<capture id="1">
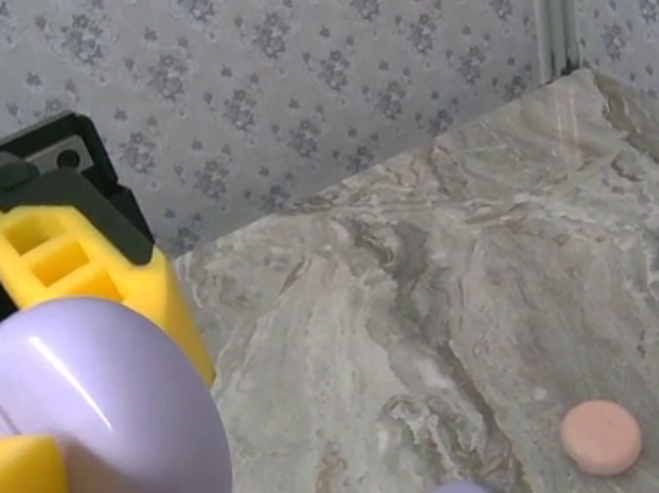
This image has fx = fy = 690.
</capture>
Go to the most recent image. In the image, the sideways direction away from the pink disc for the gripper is left.
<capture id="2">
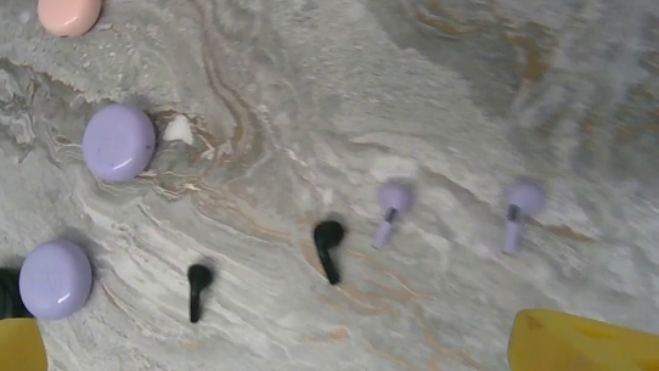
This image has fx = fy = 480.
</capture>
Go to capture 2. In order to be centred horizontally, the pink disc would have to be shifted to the right.
